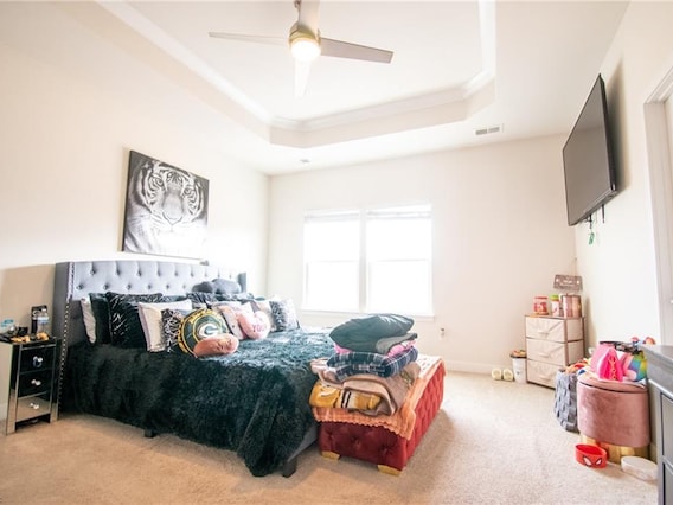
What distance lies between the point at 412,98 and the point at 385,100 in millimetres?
296

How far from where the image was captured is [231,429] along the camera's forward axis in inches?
76.9

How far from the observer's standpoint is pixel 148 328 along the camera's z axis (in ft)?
8.22

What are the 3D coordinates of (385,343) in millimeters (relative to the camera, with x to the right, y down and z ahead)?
(301, 553, 2051)

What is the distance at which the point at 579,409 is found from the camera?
83.6 inches

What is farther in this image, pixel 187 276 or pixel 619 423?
pixel 187 276

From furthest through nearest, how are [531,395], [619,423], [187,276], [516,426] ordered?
[187,276] > [531,395] > [516,426] > [619,423]

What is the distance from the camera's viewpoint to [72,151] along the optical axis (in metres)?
2.91

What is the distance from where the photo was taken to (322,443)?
6.58 ft

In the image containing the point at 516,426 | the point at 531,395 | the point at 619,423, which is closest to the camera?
the point at 619,423

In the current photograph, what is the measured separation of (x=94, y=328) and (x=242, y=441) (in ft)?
5.73

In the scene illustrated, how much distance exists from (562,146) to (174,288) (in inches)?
181

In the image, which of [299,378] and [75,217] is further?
[75,217]

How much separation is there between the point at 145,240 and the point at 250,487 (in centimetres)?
265

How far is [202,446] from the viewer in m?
2.15

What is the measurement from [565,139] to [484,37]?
186 centimetres

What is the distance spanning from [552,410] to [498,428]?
2.30ft

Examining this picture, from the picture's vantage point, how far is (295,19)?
258cm

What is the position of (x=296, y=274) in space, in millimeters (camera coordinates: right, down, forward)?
(-608, 338, 5195)

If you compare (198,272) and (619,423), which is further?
(198,272)

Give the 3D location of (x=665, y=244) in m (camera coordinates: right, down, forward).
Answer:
(1.82, -0.04, 1.84)

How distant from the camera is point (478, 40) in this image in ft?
9.03

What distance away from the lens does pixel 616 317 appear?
2560mm
